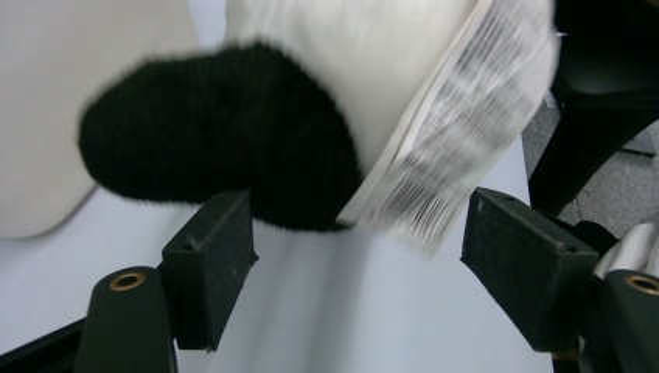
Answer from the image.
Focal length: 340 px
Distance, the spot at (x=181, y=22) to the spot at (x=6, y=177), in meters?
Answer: 0.186 meters.
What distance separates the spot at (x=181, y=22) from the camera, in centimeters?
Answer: 30.3 centimeters.
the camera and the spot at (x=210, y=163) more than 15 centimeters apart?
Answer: No.
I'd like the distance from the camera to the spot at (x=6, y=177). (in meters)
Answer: 0.199 meters.
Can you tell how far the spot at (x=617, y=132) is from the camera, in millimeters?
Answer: 381 millimeters.
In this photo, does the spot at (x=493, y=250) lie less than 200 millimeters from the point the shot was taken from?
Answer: Yes.
